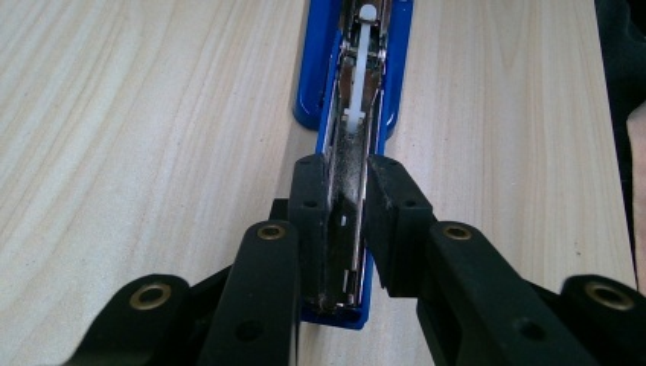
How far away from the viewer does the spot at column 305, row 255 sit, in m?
About 0.080 metres from the camera.

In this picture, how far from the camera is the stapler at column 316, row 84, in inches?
Looks like 6.1 inches.

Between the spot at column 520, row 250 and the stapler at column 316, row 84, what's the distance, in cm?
The distance is about 12.3 centimetres.

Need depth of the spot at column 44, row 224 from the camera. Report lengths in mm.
It's about 127 millimetres away.

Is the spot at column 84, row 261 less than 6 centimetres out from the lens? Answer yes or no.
no

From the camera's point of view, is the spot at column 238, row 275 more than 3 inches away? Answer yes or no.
no

